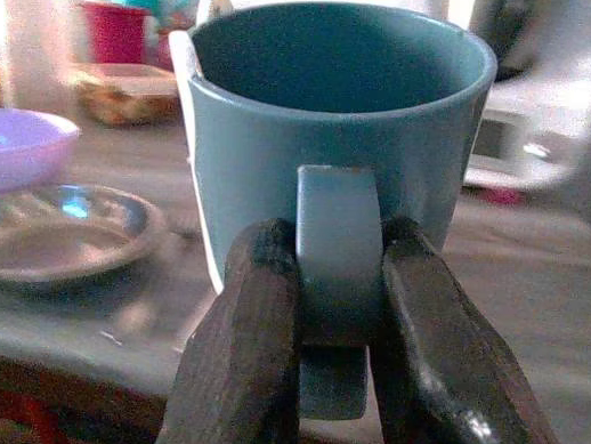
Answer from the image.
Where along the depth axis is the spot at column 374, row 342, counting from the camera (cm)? About 8 centimetres.
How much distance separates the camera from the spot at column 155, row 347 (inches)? About 10 inches.
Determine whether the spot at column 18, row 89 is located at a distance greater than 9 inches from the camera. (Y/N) Y.
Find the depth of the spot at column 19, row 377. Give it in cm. About 25 centimetres.
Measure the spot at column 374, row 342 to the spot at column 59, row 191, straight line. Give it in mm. About 342 millimetres.
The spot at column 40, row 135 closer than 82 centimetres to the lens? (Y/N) Y.
